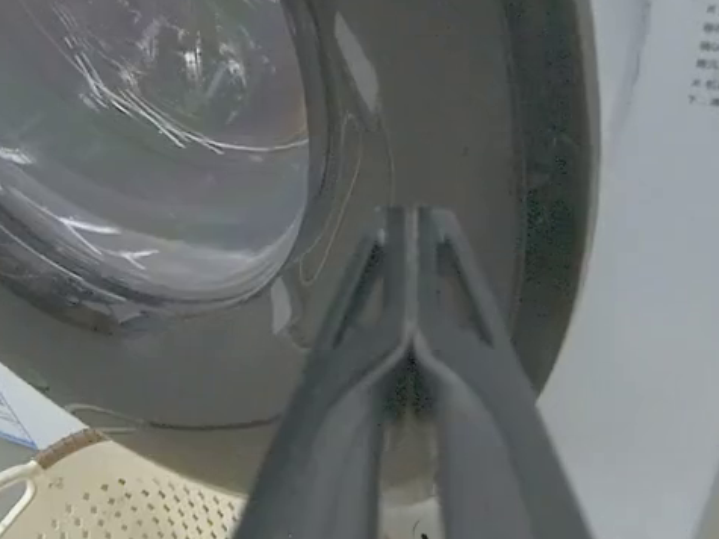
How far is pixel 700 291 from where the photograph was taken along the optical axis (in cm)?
30.1

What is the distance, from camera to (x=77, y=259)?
42.1cm

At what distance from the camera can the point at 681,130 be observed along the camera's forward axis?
0.256 meters

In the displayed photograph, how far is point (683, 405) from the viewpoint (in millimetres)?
349

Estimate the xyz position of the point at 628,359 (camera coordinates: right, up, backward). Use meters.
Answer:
(0.123, -0.041, -0.342)

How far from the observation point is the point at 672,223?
0.930 feet

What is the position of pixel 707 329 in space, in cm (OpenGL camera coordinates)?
(14.7, -2.5, -31.3)

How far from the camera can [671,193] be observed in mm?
276

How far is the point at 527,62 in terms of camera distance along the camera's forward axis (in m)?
0.161

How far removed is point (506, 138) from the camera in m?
0.177

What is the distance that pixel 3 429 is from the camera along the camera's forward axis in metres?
0.701
